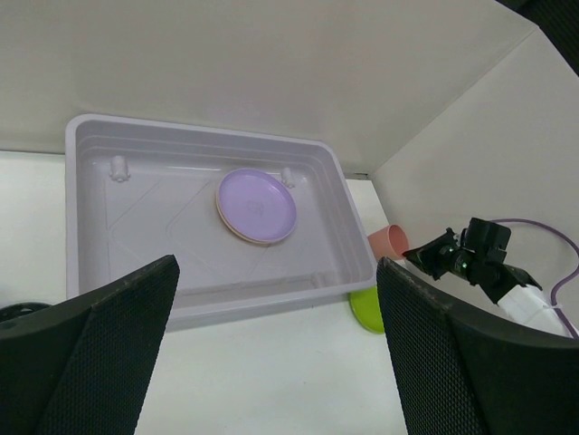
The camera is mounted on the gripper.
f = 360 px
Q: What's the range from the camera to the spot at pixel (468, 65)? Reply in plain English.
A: The spot at pixel (468, 65) appears at a camera distance of 31.4 in.
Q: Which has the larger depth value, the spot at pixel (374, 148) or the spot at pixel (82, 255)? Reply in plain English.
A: Comparing the spot at pixel (82, 255) and the spot at pixel (374, 148), the more distant object is the spot at pixel (374, 148).
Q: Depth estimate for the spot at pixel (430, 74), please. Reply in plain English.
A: The spot at pixel (430, 74) is at a depth of 31.2 in.
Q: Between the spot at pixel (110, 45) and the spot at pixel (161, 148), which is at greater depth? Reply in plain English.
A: Between the spot at pixel (110, 45) and the spot at pixel (161, 148), the more distant from the lens is the spot at pixel (161, 148).
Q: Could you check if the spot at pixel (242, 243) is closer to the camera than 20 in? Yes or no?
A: no
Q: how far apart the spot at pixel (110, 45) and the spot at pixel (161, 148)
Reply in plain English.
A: In the real scene, the spot at pixel (110, 45) and the spot at pixel (161, 148) are separated by 9.4 in, point to point.
